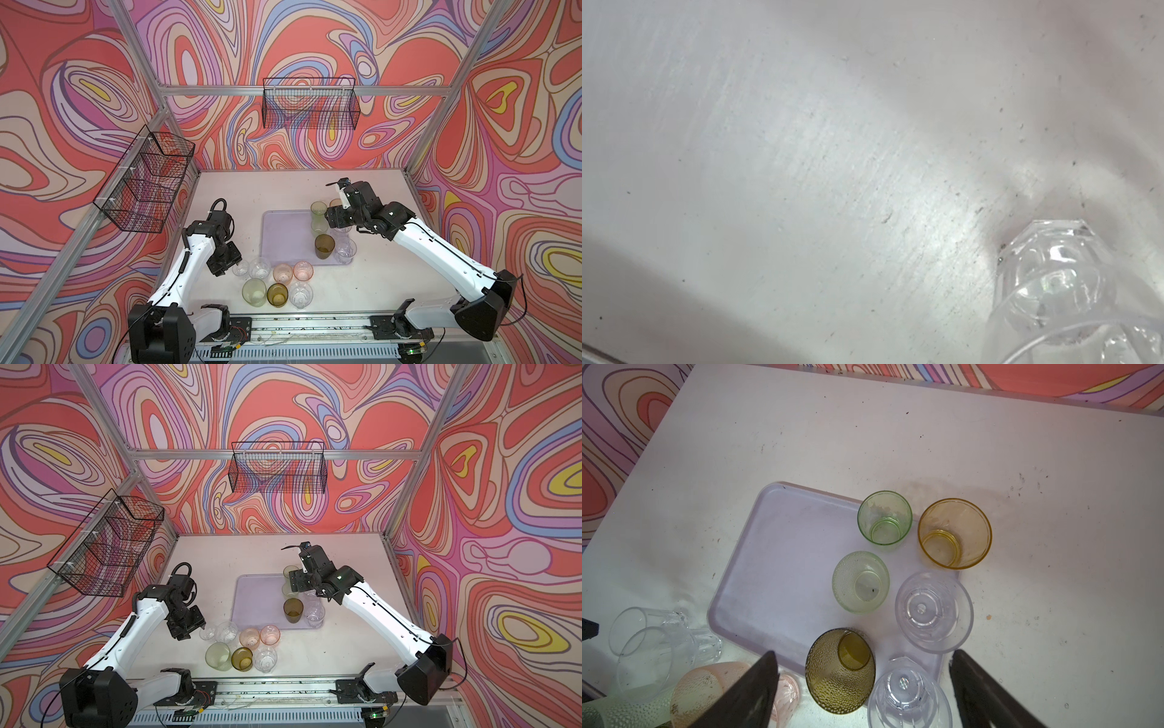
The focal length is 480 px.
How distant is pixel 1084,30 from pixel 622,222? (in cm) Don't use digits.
Seventeen centimetres
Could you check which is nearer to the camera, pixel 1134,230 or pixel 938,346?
Pixel 1134,230
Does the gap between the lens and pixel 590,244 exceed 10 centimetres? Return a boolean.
True
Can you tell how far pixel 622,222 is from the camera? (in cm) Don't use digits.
Twenty centimetres
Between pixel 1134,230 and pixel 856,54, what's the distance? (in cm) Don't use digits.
Eleven centimetres
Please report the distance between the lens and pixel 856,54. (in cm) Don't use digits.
Sixteen centimetres
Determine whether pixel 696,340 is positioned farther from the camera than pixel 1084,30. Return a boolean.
True
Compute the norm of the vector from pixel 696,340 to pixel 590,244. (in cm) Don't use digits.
Five centimetres
